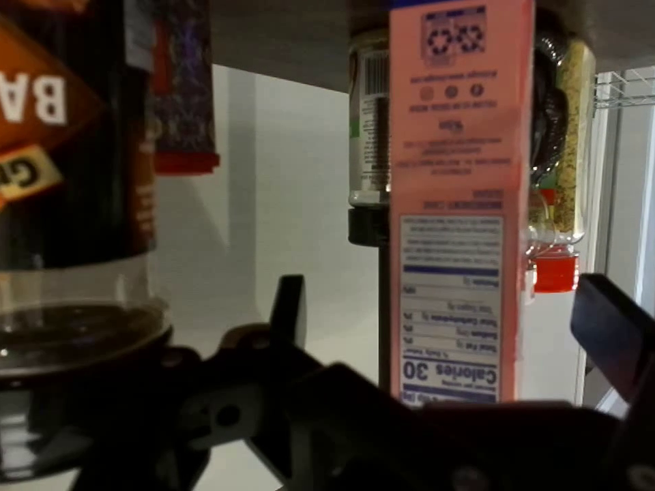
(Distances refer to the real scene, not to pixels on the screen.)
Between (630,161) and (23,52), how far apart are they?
2.470m

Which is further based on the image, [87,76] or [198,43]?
[198,43]

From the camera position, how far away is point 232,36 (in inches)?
12.61

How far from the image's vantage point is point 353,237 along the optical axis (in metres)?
0.298

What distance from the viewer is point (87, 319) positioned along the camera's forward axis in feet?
0.315

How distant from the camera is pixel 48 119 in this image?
0.294 ft

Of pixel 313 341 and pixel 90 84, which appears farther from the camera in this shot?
pixel 313 341

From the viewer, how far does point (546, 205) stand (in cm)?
27.3

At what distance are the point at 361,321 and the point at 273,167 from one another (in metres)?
0.259

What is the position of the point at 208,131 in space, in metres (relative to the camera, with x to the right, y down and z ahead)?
(-0.037, -0.036, 0.159)

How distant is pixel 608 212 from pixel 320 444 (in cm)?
244.1

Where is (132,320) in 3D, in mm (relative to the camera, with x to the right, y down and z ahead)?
(-38, 15, 101)

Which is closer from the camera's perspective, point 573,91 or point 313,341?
point 573,91

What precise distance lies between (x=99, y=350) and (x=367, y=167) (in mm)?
210

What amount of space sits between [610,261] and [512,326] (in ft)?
7.787

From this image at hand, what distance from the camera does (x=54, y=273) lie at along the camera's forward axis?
0.306 feet

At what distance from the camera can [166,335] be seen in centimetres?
11.1

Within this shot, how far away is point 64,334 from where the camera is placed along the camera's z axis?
0.094 meters

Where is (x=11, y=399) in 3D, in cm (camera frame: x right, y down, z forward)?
(-5.4, 2.6, 8.8)

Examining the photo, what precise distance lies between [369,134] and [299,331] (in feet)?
0.569

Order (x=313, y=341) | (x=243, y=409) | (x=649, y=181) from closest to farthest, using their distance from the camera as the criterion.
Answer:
(x=243, y=409), (x=313, y=341), (x=649, y=181)

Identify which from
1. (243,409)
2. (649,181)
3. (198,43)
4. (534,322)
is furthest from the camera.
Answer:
(649,181)

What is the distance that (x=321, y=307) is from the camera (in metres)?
0.624
